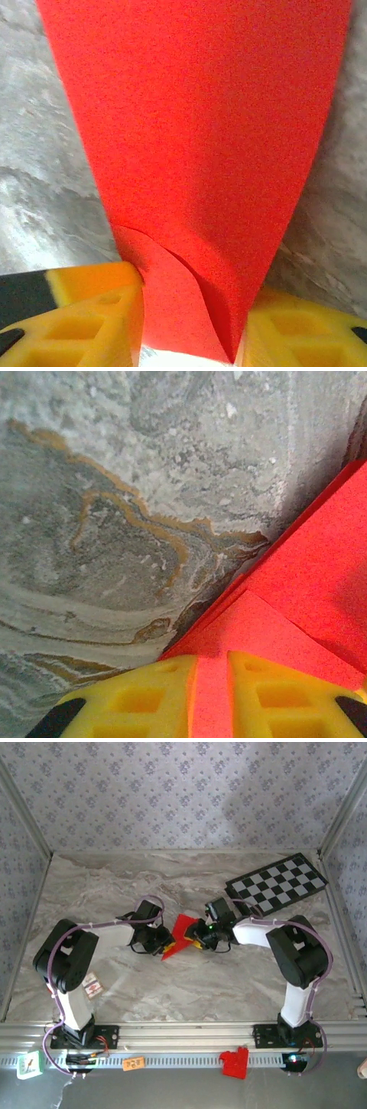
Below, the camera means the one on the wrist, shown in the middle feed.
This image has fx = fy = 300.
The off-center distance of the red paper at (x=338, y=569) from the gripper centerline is 46 millimeters right.
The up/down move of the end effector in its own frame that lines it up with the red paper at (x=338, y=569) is 21 millimeters up.
